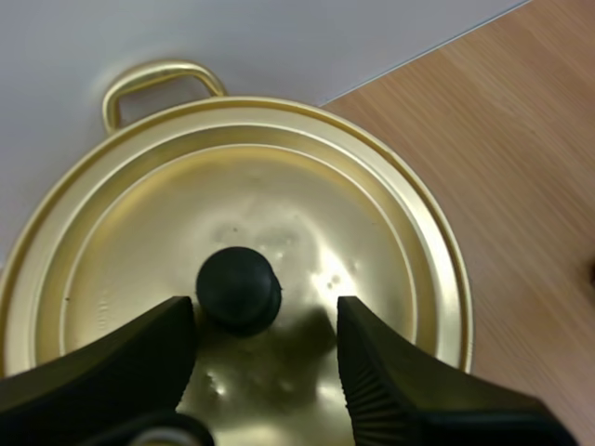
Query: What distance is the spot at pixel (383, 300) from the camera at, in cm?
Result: 13.0cm
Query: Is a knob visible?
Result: Yes
